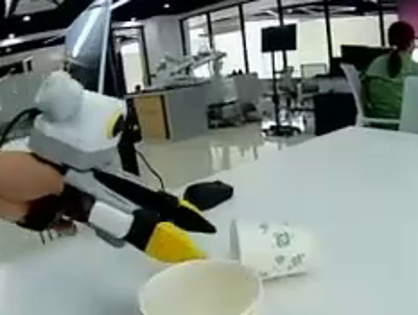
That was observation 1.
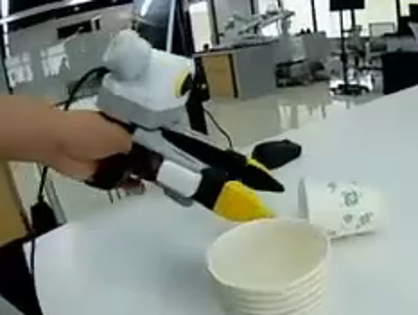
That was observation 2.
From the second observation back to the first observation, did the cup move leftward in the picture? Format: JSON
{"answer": "yes"}
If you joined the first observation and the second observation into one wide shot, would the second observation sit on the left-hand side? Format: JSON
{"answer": "yes"}
